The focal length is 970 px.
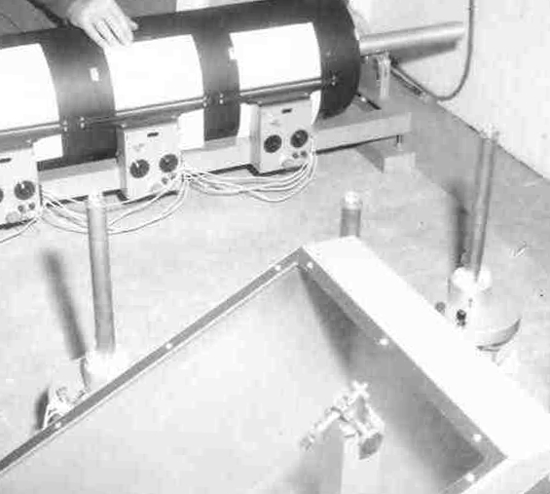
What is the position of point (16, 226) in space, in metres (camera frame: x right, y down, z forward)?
(-0.63, -0.05, 2.35)

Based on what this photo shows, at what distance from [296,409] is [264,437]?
0.07 metres

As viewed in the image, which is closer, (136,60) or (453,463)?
(453,463)

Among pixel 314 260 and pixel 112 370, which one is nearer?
pixel 314 260

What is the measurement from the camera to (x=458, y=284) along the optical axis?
6.10ft

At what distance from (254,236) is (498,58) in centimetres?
94

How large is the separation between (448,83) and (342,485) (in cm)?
212

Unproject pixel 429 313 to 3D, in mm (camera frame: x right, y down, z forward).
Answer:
(169, 72, 1071)

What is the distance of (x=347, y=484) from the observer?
1098 millimetres

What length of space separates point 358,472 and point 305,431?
20 centimetres

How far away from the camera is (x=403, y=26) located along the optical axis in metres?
3.20

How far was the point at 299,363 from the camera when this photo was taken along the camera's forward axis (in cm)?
122

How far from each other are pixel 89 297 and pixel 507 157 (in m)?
1.31

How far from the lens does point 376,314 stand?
3.50 ft

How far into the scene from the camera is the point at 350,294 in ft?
3.60

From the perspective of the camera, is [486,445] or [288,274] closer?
[486,445]

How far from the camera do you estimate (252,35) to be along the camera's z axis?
2.25 metres

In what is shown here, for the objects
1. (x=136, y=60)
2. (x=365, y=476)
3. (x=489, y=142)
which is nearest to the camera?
(x=365, y=476)

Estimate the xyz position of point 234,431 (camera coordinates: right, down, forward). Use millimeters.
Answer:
(-53, 237, 1273)

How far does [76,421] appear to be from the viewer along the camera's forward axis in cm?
117

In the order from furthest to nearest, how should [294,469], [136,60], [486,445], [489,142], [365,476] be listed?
[136,60] > [489,142] > [294,469] > [365,476] > [486,445]

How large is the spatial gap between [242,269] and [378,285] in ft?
3.71

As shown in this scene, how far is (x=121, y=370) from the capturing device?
1.42 metres
